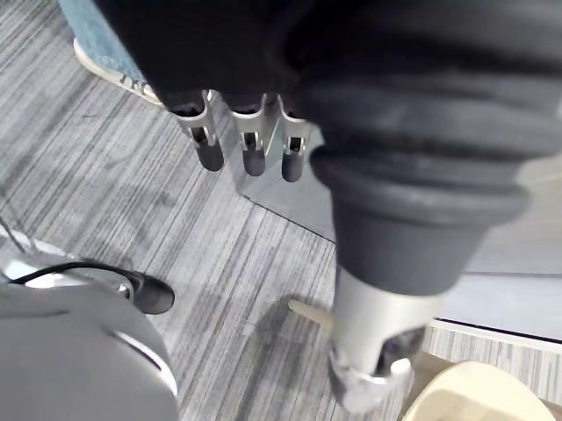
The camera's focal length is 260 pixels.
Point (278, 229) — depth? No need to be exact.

27in.

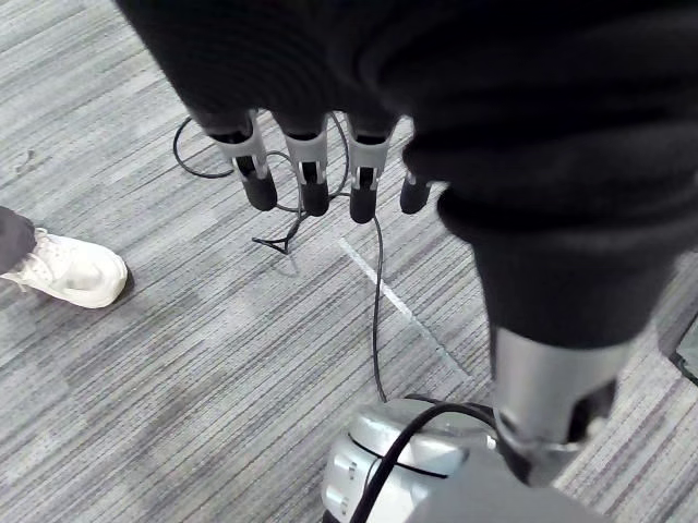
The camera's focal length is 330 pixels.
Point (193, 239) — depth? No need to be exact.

23in.

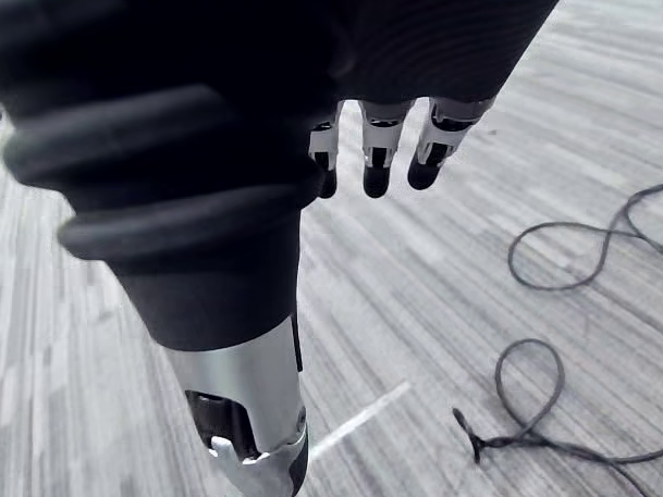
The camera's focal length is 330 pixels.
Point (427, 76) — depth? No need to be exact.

3in.

